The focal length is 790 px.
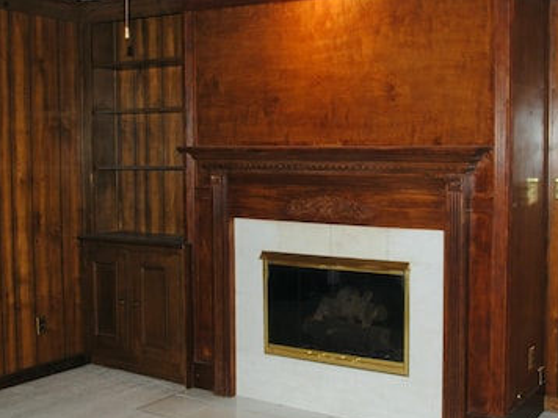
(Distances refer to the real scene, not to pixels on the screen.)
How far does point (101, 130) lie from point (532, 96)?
293 cm

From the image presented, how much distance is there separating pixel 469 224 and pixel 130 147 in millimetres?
2675

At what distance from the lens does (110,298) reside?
17.3 ft

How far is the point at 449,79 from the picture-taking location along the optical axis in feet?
12.7

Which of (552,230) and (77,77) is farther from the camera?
(77,77)

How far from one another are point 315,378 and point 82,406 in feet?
4.50

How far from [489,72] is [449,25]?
32 centimetres

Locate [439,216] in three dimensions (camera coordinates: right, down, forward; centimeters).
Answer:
(80, 4, 393)

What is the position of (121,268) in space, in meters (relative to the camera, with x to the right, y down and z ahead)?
(-1.03, 0.39, 5.16)

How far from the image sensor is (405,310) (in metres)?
4.07

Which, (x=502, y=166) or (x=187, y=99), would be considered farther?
(x=187, y=99)

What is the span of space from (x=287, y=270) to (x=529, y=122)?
5.01 feet

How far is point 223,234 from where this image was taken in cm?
468

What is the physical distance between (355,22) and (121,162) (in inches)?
87.9

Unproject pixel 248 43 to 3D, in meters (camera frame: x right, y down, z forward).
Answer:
(-0.18, -0.95, 4.53)

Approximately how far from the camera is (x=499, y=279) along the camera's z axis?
3806mm

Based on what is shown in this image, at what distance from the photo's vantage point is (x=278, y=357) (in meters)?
4.55

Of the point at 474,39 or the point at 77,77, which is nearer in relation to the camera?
the point at 474,39

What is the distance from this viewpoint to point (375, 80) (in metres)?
4.07

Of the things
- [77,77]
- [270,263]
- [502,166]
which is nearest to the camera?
[502,166]

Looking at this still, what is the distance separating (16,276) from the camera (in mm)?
4984

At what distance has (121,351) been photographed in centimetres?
523

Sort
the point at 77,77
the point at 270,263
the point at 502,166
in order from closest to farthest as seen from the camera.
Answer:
1. the point at 502,166
2. the point at 270,263
3. the point at 77,77
